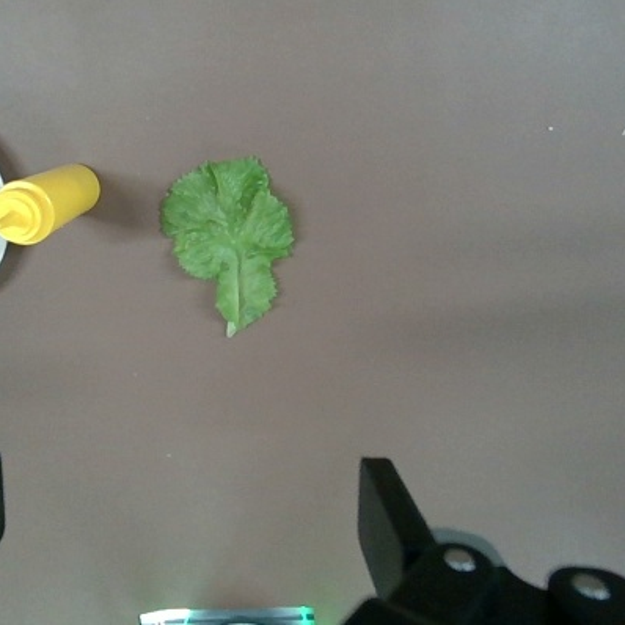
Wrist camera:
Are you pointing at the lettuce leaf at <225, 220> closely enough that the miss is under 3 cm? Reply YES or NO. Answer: NO.
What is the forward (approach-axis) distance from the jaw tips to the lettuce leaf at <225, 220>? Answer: 40.9 cm.
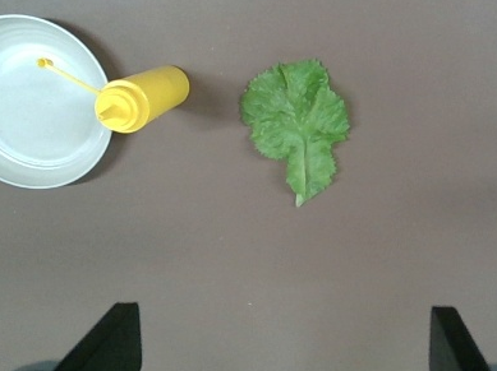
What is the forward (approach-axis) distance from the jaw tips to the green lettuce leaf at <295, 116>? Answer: 40.4 cm.
